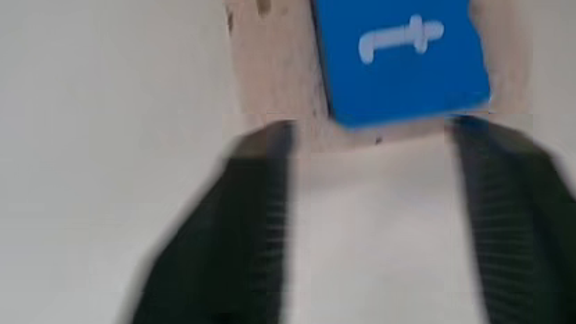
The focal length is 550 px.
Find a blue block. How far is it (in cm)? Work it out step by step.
Location: (400, 39)
Edges: (322, 54), (474, 29)
Apparent size = √((474 − 322)² + (54 − 29)²) = 154 px
Physical size ≈ 3.2 cm
Distance = focal length × physical size / apparent size = 550 × 3.2 / 154 = 11.4 cm
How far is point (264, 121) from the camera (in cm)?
11.7
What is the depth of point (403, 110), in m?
0.112
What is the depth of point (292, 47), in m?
0.118
